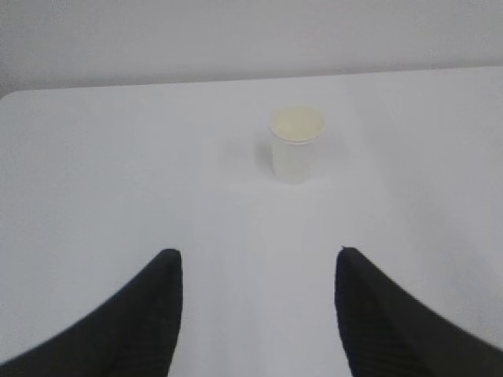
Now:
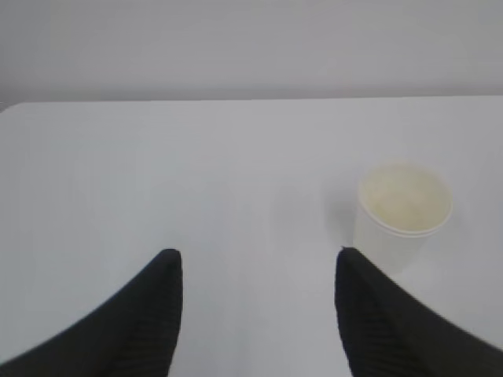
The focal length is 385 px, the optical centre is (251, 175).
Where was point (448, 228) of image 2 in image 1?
[338, 152]
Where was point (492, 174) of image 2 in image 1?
[370, 120]
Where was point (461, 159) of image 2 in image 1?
[350, 112]
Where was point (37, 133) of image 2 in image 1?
[34, 111]
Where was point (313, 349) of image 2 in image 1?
[247, 223]
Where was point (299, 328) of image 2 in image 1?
[238, 213]
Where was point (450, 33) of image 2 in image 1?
[339, 26]
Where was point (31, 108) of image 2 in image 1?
[26, 94]
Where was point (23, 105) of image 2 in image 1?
[18, 92]
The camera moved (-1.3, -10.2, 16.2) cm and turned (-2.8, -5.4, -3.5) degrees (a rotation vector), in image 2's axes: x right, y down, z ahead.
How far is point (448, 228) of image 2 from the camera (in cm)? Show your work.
Same point in image 1: (338, 152)
Lens distortion: small
With the camera's turn undone = (338, 152) rotated by (2.8, 5.4, 3.5) degrees = (379, 139)
Shift in y = 139 - 228 = -89 px
Pixels from centre = 139 - 175 = -36 px
Depth = (focal length × move down - pixels from centre × move ahead) / shift = (385 × (-10.2) - (-36) × 16.2) / (-89) = (-3927 - (-583.2)) / (-89) = -3343.8 / (-89) = 37.6 cm
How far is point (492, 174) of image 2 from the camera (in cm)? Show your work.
Same point in image 1: (370, 120)
Lens distortion: small
With the camera's turn undone = (370, 120) rotated by (2.8, 5.4, 3.5) degrees = (416, 107)
Shift in x = 416 - 492 = -76 px
Pixels from centre = 416 - 251 = 165 px
Depth = (focal length × move right - pixels from centre × move ahead) / shift = (385 × (-1.3) - 165 × 16.2) / (-76) = (-500.5 - 2673) / (-76) = -3173.5 / (-76) = 41.8 cm
